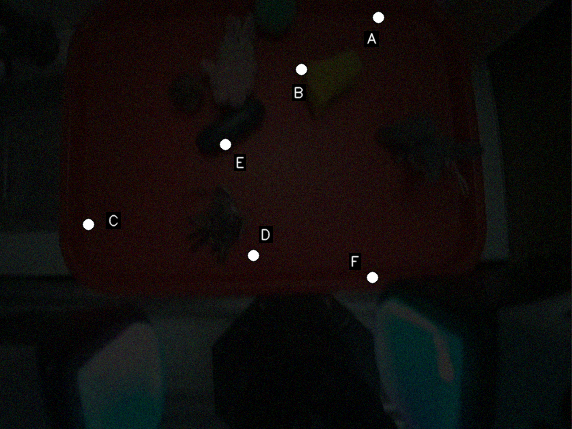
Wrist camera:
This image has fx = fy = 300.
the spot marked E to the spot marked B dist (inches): 4.4
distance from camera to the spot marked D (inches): 11.3
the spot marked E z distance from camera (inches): 11.1
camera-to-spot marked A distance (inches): 11.9
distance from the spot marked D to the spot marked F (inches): 4.6
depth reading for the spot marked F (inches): 11.0
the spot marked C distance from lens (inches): 11.2
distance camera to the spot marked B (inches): 11.7
